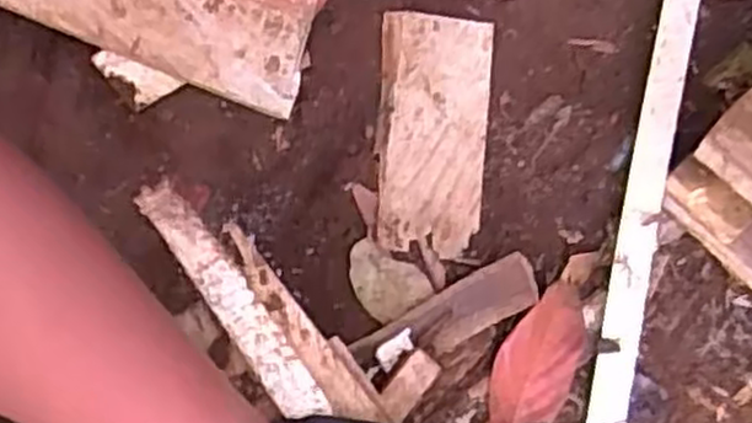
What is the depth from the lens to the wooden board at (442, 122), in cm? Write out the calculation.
Edge pixels: (448, 16), (436, 256)
Real size across the line of sight: about 16.5 cm
Size in pixels = sqrt((448 - 436)^2 + (256 - 16)^2) = 240 px
Focal length: about 920 px
Depth = focal length * real size / size in pixels = 920 * 16.5 / 240 = 63.2 cm
